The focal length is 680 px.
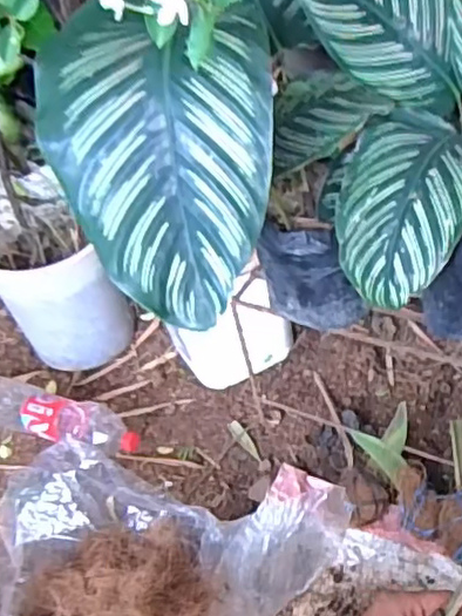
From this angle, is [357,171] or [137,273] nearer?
[137,273]

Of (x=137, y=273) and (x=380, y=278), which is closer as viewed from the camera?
(x=137, y=273)

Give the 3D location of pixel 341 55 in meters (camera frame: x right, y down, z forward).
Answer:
(0.111, -0.230, 0.717)

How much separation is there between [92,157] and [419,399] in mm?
757

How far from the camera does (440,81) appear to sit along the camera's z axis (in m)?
0.73

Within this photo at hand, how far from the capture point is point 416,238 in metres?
0.65

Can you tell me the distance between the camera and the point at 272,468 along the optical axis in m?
1.13

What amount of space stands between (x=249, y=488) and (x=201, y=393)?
0.26 metres

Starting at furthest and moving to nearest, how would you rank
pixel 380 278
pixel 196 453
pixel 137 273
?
pixel 196 453 > pixel 380 278 > pixel 137 273

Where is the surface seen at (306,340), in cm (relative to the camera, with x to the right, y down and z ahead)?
(15.0, 6.7, 136.3)

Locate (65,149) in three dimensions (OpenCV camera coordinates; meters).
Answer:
(-0.122, -0.113, 0.609)

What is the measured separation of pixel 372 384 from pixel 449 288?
450 mm

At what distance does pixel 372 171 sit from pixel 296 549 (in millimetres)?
435

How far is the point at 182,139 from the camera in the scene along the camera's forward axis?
0.60 metres

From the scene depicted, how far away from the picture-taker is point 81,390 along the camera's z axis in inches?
56.00

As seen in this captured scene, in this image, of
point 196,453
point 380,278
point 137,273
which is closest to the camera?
point 137,273

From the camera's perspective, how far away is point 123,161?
613mm

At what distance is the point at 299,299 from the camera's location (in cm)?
91.5

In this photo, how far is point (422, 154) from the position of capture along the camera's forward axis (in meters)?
0.68

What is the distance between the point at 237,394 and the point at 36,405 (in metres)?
0.34

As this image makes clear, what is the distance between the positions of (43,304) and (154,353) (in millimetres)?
217

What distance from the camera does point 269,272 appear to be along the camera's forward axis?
933mm
